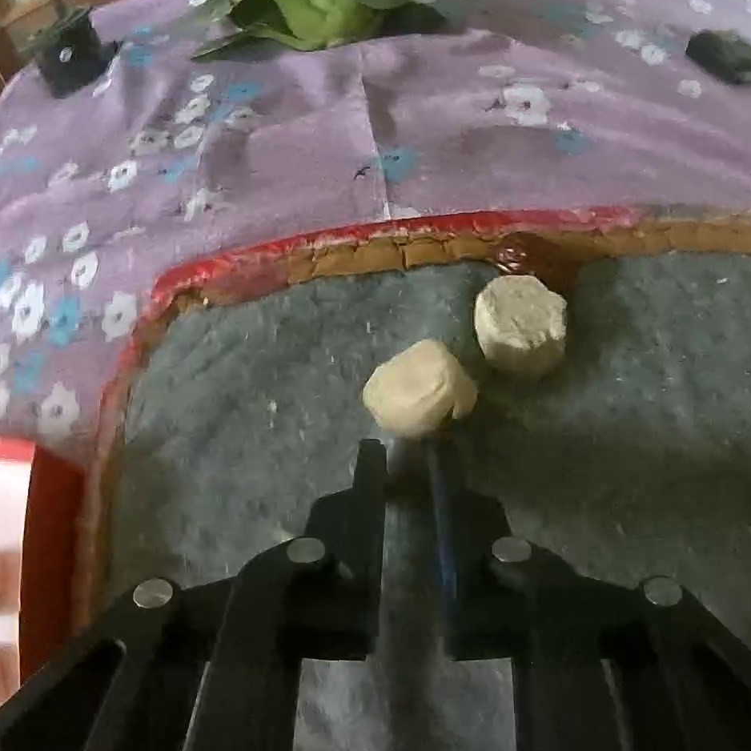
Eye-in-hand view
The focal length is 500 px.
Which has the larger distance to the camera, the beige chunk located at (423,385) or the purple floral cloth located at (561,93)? The purple floral cloth
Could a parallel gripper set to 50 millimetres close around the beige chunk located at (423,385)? Yes
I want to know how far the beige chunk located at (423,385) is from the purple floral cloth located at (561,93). Approximately 17.4 centimetres
